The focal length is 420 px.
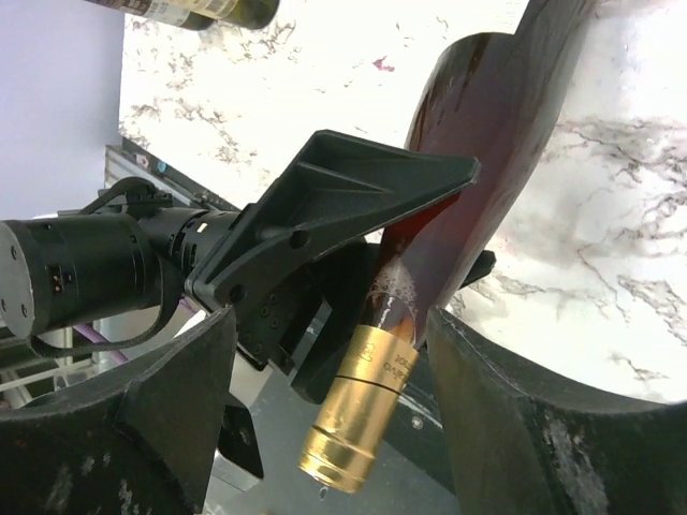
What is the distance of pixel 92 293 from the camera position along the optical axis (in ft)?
0.660

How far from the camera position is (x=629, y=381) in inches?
11.76

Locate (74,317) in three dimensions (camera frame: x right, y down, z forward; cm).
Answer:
(-13.0, 2.7, 19.9)

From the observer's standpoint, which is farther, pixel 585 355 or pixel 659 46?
pixel 585 355

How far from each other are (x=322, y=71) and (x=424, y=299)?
0.334 meters

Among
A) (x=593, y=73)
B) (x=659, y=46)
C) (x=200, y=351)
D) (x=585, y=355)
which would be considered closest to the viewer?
(x=200, y=351)

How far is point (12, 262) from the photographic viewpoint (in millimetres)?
189

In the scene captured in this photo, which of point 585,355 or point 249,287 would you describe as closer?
point 249,287

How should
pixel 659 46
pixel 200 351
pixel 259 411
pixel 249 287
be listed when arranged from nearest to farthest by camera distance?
pixel 200 351 → pixel 249 287 → pixel 659 46 → pixel 259 411

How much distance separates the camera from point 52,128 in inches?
26.92

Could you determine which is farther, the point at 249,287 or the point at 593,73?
the point at 593,73

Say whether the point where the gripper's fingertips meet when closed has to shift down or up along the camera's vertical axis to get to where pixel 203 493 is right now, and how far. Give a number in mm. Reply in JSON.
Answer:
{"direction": "down", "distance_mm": 43}

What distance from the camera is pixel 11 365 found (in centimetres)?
221.6

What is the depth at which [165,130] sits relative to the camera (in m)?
0.637

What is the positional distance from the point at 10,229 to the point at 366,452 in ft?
0.597

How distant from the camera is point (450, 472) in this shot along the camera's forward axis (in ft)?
1.320

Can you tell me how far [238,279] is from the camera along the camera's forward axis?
16.4 centimetres

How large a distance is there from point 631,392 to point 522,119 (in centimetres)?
22.3

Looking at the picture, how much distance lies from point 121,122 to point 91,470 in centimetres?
79.3

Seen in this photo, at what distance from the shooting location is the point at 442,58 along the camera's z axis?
0.232m

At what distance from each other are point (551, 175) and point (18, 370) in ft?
9.154

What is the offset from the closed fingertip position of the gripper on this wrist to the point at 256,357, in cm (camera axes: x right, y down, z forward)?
(-3.6, 2.5, 4.3)

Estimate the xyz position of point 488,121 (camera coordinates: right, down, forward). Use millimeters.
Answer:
(69, -67, 202)

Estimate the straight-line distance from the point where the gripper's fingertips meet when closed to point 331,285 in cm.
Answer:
8.6

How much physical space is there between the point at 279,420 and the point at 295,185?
0.441 meters

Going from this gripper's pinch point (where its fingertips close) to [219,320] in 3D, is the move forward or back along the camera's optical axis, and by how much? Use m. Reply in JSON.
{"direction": "back", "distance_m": 0.020}

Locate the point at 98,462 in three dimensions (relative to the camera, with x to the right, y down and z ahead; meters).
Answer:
(-0.039, 0.032, 0.066)
